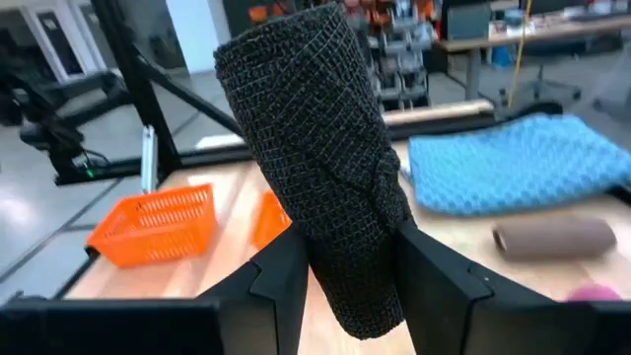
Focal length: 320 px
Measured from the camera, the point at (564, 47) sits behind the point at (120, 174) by 1829 mm.
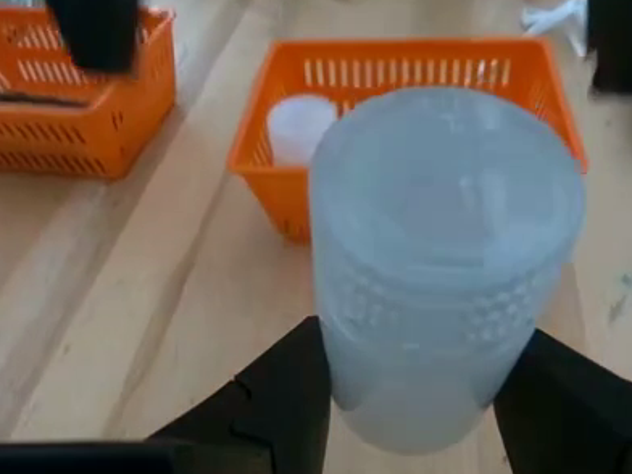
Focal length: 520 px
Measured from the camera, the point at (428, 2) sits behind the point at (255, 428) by 373 mm.
